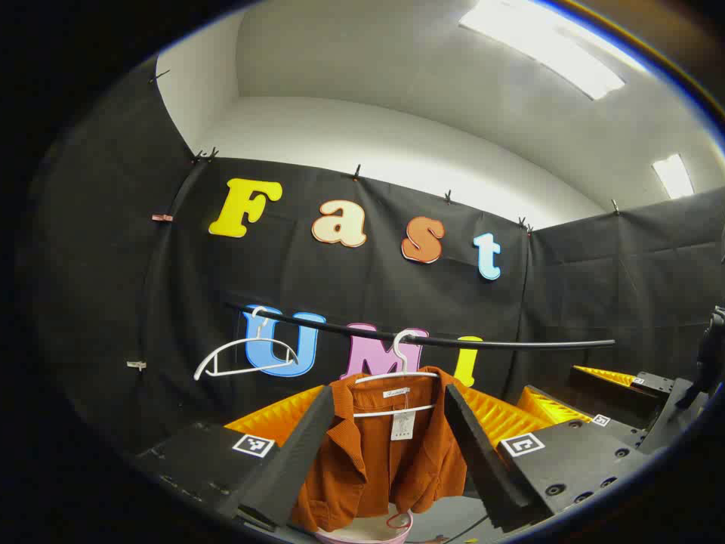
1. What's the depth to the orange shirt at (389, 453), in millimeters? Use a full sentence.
The z-distance from the camera to the orange shirt at (389, 453) is 389 millimeters.
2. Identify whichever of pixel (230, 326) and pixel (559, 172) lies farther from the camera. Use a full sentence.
Of the pair pixel (230, 326) and pixel (559, 172), the one farther out is pixel (559, 172).
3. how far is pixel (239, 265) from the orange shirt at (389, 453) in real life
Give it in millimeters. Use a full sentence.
The 3D distance between the orange shirt at (389, 453) and pixel (239, 265) comes to 889 millimeters.
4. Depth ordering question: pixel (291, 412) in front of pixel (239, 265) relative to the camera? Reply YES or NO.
YES
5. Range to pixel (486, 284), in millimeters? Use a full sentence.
The camera sees pixel (486, 284) at a depth of 1027 millimeters.
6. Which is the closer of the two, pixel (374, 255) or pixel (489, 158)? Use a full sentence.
Out of pixel (374, 255) and pixel (489, 158), closest to the camera is pixel (374, 255).
